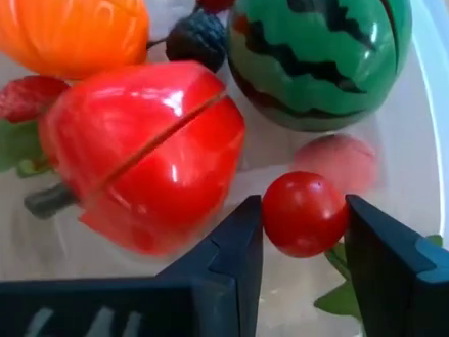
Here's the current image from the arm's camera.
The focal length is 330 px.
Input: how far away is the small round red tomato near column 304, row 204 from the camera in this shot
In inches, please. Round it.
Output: 4 inches from the camera.
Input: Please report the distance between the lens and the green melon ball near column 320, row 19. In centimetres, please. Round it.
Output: About 9 centimetres from the camera.
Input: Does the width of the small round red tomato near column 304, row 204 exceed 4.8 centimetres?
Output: No
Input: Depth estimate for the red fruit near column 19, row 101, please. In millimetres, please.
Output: It's about 102 millimetres away.
